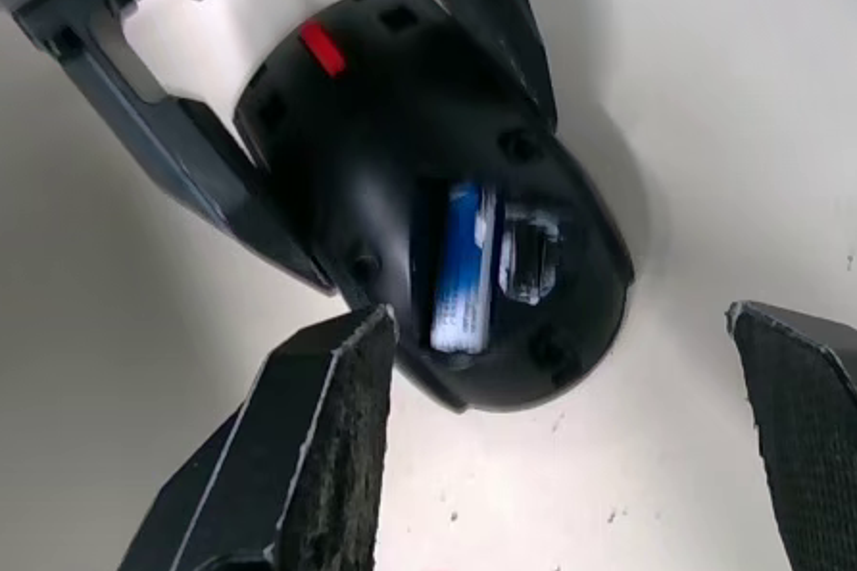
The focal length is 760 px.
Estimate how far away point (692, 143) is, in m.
0.175
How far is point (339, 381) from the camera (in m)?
0.077
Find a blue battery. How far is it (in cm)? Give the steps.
Pixel: (462, 291)
Edges: (457, 351), (477, 185)
Size in the image = sqrt((477 - 457)^2 + (351 - 185)^2) = 167 px
Actual size ≈ 3.3 cm
Depth = focal length * actual size / size in the image = 760 * 3.3 / 167 = 15.0 cm
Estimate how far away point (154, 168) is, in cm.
14.6
